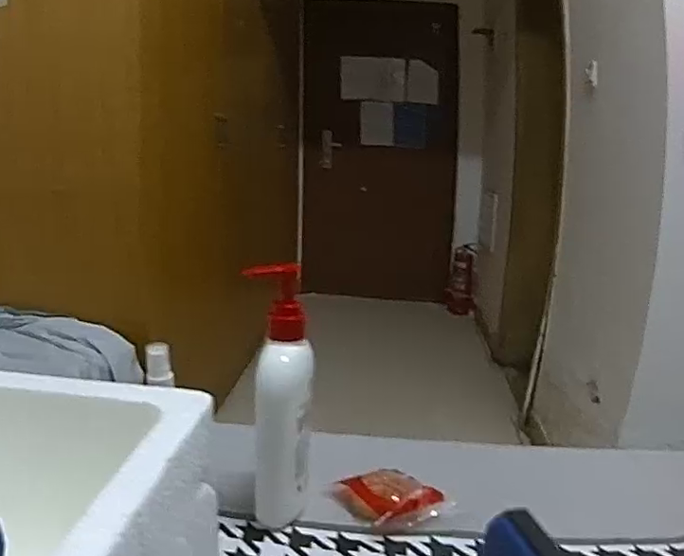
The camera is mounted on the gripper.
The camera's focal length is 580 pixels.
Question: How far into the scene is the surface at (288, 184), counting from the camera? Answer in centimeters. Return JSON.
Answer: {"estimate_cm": 357.2}

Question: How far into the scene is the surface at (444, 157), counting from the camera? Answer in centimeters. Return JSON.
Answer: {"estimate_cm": 383.0}

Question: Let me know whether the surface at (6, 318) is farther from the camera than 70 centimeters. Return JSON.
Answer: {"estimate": true}

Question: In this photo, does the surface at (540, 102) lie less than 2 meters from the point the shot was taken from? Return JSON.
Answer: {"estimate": false}

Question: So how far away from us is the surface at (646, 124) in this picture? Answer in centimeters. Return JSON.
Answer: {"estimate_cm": 129.1}

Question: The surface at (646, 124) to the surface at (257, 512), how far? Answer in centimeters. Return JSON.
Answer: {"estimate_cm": 134.2}

